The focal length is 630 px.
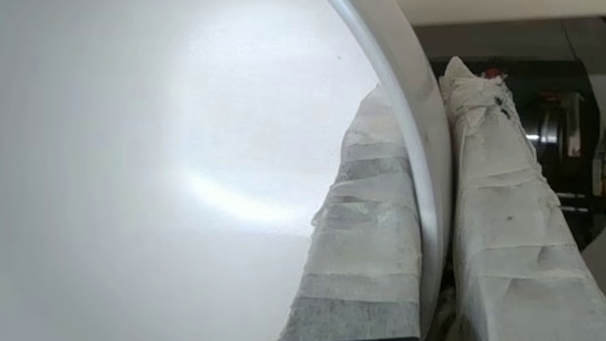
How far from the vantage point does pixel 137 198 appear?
203mm

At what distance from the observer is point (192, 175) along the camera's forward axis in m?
0.20

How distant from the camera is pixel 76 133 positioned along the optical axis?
19.4 centimetres

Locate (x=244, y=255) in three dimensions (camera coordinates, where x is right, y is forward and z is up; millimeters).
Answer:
(-17, 201, -26)

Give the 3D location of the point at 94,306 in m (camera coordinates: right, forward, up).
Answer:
(-0.059, 0.193, -0.039)

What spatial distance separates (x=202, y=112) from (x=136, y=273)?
0.05 meters

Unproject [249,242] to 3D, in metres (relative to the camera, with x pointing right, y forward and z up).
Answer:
(-0.016, 0.202, -0.022)

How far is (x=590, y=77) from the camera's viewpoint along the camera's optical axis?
79.7cm

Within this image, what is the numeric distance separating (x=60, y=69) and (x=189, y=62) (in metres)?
0.04

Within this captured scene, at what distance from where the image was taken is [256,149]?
0.20 m

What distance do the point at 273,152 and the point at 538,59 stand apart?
0.71m

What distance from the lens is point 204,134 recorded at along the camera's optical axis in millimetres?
201

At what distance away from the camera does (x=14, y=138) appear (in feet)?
0.61

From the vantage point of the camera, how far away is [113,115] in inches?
7.73

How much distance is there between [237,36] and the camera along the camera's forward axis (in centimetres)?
18.5

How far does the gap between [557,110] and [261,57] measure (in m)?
0.80
